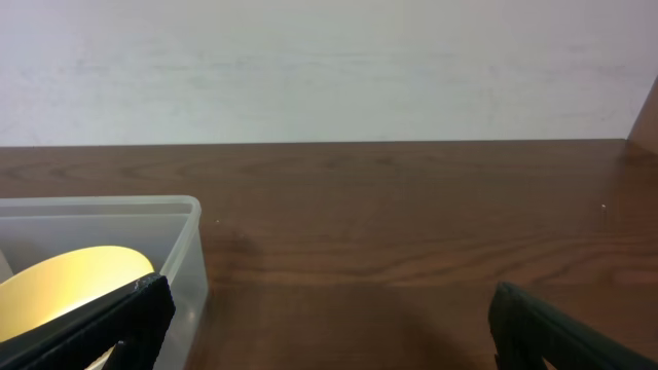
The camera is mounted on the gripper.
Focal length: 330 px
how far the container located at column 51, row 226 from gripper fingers The container located at column 51, row 226 is 30.0 cm away.
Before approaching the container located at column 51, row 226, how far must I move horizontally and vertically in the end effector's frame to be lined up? It's 23.6 cm left and 8.0 cm down in the gripper's frame.
